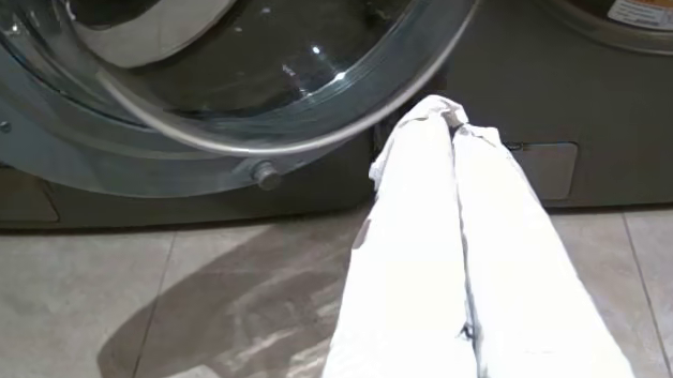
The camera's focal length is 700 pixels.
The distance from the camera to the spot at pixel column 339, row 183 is 38.6 inches.
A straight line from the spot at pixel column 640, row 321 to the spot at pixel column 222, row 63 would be 24.1 inches long.
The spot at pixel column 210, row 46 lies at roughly 31.9 inches from the camera.
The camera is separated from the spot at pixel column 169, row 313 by 37.2 inches.
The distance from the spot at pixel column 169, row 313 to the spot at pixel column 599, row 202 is 24.1 inches.
